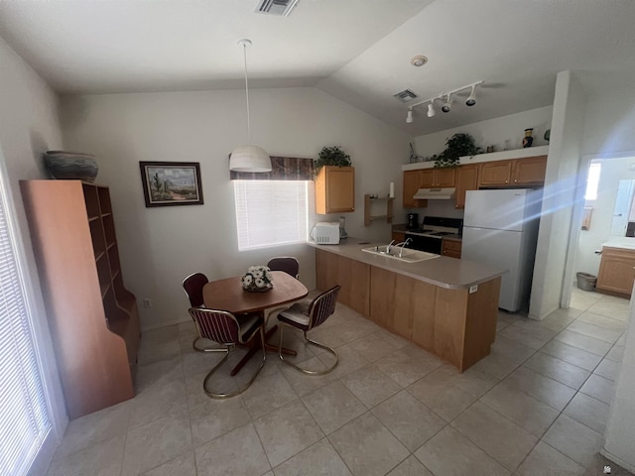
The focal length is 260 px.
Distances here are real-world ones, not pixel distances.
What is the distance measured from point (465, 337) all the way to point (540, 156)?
263 cm

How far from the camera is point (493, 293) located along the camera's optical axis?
95.3 inches

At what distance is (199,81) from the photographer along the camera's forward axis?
9.20 ft

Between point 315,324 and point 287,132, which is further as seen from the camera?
point 287,132

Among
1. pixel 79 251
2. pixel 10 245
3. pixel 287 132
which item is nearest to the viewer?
pixel 10 245

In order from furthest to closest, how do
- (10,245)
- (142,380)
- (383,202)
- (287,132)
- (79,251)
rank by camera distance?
(383,202) > (287,132) > (142,380) > (79,251) > (10,245)

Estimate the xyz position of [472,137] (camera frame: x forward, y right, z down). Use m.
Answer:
(4.12, 2.50, -1.62)

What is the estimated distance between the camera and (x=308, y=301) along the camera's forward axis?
2.90 metres

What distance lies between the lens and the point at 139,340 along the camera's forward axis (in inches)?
113

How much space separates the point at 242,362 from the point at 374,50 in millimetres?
3535

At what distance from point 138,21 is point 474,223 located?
407 cm

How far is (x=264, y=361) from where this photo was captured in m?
2.50

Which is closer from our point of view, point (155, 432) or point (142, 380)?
point (155, 432)

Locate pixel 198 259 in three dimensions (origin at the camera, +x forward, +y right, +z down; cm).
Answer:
(333, -154, 28)

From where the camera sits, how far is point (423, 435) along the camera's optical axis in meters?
1.72

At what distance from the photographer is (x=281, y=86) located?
3.54m

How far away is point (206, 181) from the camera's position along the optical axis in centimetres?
323

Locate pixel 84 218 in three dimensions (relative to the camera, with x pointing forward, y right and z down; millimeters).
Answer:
(1816, -1654, -138)

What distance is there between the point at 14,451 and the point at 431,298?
2982mm

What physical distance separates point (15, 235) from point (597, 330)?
17.7 ft

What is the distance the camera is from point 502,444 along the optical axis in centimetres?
164

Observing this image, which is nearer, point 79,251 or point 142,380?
point 79,251

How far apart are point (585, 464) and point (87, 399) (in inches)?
133
